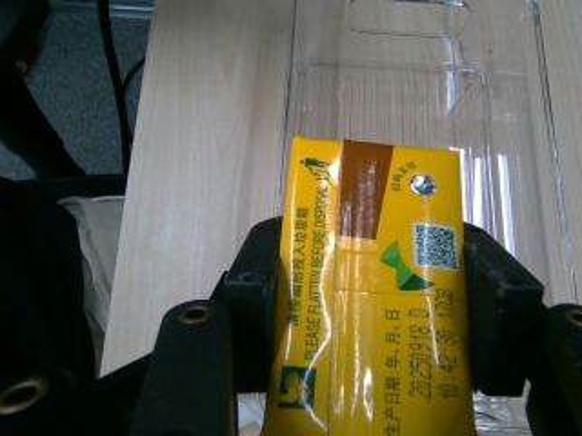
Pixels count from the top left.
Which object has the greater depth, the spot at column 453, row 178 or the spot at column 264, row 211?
The spot at column 264, row 211.

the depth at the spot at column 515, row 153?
29.0 cm.

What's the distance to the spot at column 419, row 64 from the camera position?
31.8 cm.

